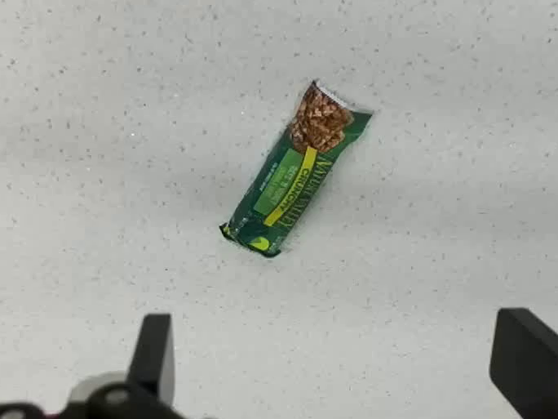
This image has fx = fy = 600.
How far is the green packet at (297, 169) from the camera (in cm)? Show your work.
Real size ≈ 12.4 cm
Edge pixels: (248, 248), (341, 100)
Apparent size = √((341 - 248)² + (248 - 100)²) = 175 px
Distance from the camera = focal length · real size / apparent size = 600 · 12.4 / 175 = 42.5 cm
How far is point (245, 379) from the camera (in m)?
0.561
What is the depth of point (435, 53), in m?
0.396
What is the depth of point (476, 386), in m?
0.574
